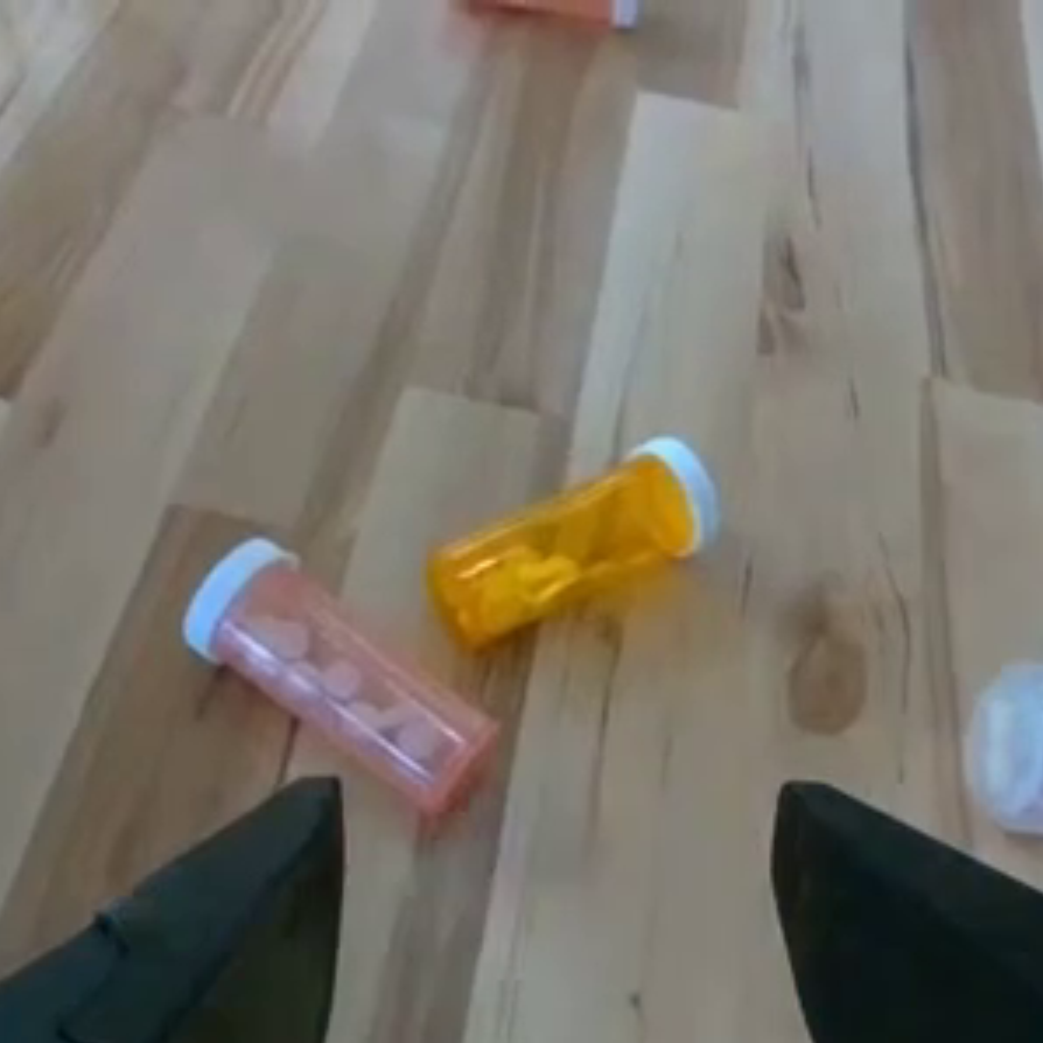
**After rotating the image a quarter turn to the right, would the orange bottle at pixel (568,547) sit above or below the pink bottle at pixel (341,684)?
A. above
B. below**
B

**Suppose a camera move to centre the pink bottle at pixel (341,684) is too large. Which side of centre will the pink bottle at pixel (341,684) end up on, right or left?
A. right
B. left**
A

